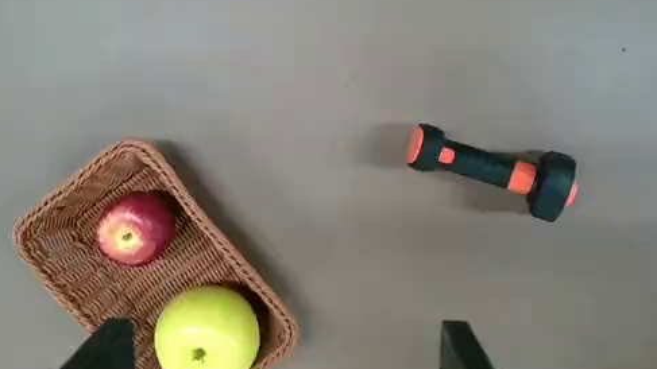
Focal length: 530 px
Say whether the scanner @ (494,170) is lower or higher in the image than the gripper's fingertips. higher
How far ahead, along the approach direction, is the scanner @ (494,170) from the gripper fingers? ~0.38 m
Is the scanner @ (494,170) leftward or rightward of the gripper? right
